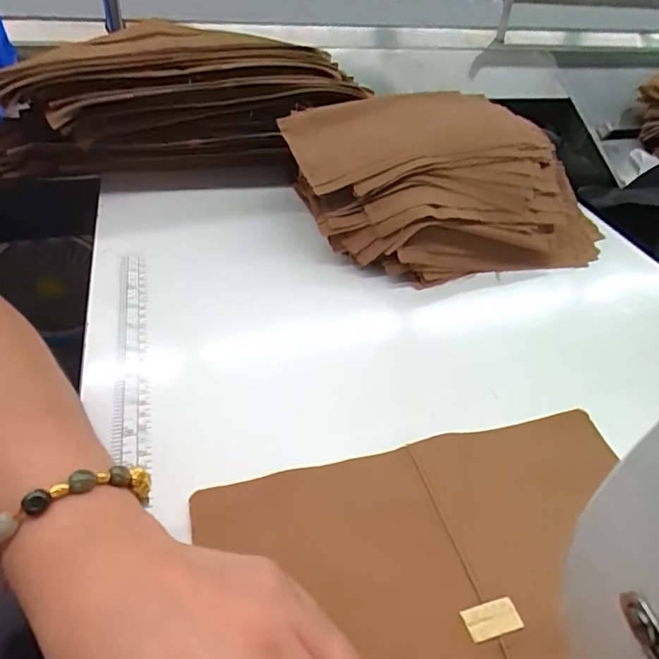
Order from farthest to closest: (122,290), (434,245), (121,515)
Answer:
(434,245), (122,290), (121,515)

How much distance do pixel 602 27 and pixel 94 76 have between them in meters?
1.048

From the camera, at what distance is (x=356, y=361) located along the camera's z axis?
0.488 m

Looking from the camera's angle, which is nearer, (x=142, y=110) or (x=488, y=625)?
(x=488, y=625)

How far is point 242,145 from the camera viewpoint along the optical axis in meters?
0.527

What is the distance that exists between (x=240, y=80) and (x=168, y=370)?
0.304 metres

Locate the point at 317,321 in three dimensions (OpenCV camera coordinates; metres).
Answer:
(-0.011, -0.008, 0.474)

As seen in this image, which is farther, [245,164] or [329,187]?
[245,164]

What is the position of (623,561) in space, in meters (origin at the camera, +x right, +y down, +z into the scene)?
(0.071, 0.056, 0.121)

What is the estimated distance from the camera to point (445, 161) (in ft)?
1.493

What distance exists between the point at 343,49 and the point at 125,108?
1.801ft

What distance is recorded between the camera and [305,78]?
54.3cm

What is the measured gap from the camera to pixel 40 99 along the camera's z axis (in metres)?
0.448

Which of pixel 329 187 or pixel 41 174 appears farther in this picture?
pixel 41 174

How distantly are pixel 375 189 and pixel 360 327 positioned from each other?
125mm

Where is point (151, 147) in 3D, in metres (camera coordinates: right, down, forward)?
(-0.178, -0.182, 0.502)

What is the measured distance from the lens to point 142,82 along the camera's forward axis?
1.593 ft

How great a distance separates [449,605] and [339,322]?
0.272 metres

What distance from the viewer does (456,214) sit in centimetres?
44.6

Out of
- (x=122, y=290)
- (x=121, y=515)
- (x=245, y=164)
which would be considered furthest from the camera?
(x=245, y=164)

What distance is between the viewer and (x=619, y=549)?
0.121 meters

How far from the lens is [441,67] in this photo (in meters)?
0.969

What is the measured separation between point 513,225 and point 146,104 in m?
0.372
